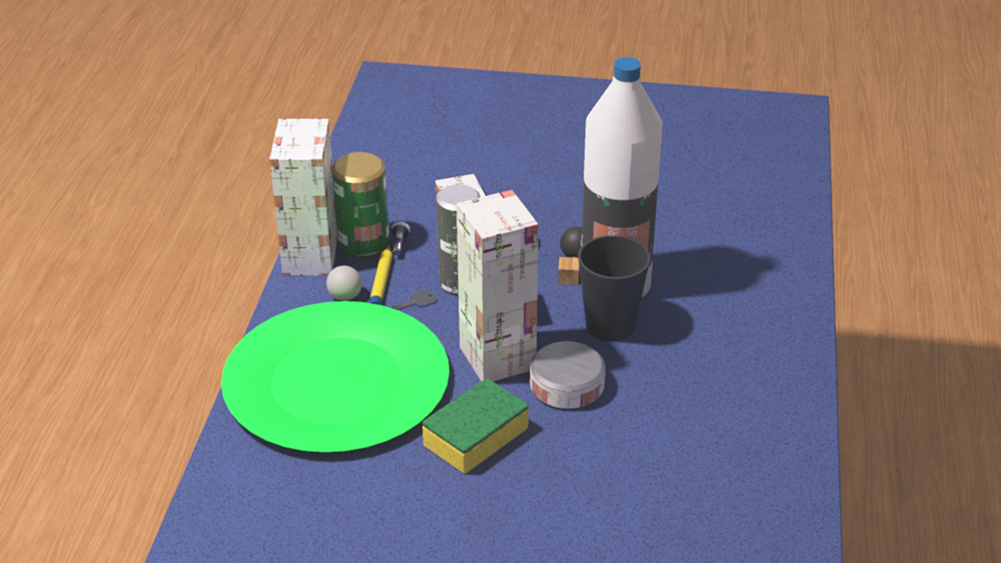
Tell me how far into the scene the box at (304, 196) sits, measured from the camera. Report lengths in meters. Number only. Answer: 1.88
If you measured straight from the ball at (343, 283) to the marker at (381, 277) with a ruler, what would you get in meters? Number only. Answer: 0.06
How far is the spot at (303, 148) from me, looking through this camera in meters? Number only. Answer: 1.86
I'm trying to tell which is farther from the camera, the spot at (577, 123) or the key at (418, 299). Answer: spot at (577, 123)
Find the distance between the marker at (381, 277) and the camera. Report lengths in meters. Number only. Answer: 1.93
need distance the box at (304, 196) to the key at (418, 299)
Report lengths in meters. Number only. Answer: 0.19
